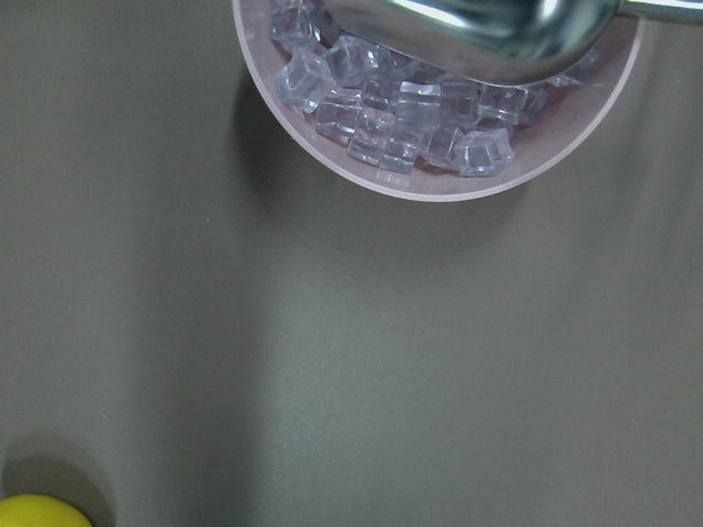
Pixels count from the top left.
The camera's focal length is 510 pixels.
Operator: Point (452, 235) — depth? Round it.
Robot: Estimated at 35 cm.
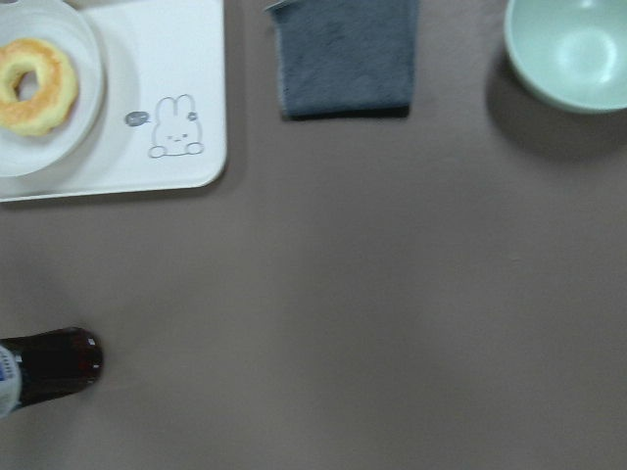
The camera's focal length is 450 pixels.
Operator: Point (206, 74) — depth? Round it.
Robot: Estimated at 46 cm.
